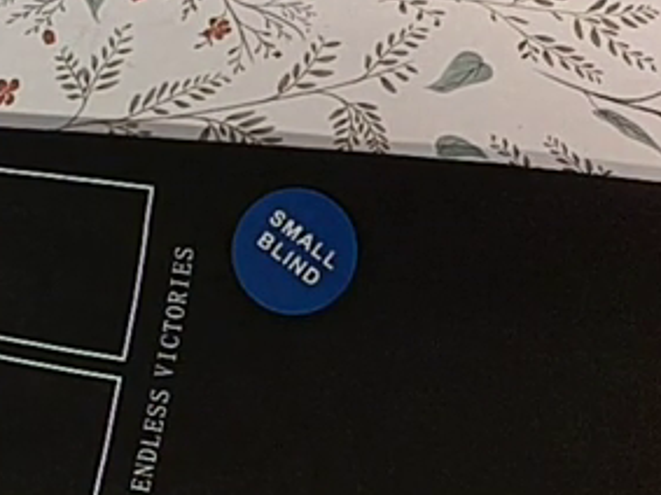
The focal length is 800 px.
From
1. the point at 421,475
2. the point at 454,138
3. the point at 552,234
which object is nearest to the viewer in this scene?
the point at 421,475

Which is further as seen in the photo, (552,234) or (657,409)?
(552,234)

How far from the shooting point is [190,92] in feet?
1.153

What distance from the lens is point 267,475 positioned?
0.943ft

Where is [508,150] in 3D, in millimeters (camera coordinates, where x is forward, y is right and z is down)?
(340, 78, -41)

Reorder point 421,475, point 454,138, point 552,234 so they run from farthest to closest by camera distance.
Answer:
point 454,138, point 552,234, point 421,475

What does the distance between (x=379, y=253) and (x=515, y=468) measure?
0.098 metres

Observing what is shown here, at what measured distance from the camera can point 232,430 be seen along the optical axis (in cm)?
29.3

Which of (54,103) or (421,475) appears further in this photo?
(54,103)

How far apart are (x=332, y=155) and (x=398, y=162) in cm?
2.7

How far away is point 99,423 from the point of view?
29.3cm

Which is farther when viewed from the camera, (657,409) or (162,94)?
(162,94)

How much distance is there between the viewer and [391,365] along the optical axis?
11.85 inches

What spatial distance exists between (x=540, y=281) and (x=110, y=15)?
23.6cm

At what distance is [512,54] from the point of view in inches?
14.08

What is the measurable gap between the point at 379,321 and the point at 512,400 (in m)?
0.060

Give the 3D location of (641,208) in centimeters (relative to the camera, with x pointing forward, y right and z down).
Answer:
(31.7, 13.0, -1.4)

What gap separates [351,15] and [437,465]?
20.7cm

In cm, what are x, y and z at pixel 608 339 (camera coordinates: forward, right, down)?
(30.3, 11.0, 3.7)

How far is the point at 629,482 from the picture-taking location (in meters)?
0.285

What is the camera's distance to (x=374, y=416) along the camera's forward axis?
295 mm

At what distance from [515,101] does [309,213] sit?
11.2cm

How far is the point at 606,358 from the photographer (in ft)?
0.985
